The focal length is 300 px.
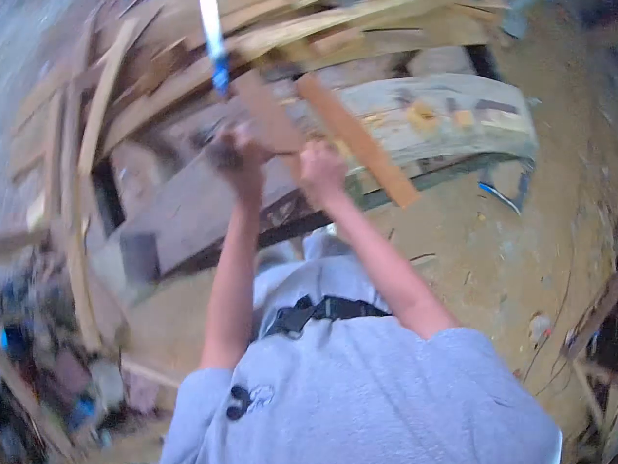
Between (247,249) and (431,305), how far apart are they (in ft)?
0.773

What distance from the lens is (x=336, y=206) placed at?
45.2cm

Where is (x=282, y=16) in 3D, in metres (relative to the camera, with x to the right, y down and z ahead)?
(-0.064, -0.469, 0.528)

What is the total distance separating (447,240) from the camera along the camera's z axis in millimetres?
1341

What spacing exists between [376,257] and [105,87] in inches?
26.28

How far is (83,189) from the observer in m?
0.533

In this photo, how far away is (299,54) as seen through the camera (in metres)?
0.571

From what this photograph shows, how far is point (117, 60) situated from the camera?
49.7 centimetres

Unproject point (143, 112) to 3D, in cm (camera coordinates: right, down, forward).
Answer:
(-36.2, -26.0, 54.3)

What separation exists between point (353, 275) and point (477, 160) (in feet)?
1.643

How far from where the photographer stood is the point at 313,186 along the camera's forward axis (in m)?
0.474

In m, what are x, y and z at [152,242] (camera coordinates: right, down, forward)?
(-0.303, 0.019, 0.523)

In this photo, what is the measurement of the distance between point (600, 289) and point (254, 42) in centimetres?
272.9

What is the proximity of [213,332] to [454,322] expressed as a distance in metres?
0.301

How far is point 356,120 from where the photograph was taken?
1.622 feet

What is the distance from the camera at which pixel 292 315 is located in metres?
0.364

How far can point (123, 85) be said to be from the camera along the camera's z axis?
0.520 m

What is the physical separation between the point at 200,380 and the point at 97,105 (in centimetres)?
61.8
